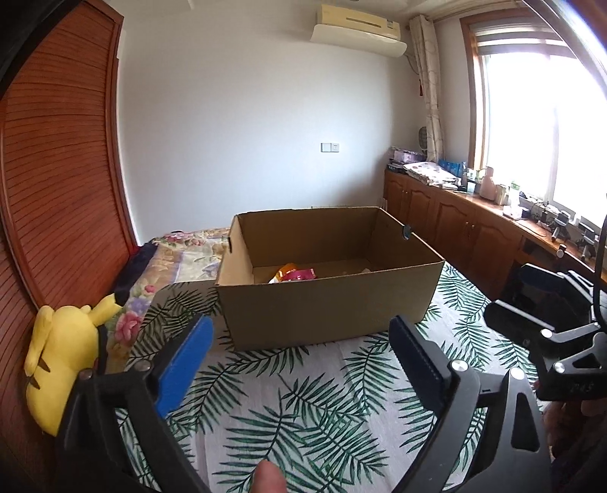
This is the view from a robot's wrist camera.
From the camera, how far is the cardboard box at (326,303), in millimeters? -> Somewhere near 278 mm.
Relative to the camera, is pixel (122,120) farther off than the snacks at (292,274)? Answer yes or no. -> yes
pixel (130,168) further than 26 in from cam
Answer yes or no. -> yes
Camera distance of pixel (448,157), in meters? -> 1.673 m, roughly.
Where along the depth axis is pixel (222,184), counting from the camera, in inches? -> Around 75.0 in.
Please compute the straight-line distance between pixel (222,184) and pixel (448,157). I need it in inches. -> Approximately 80.8 in.
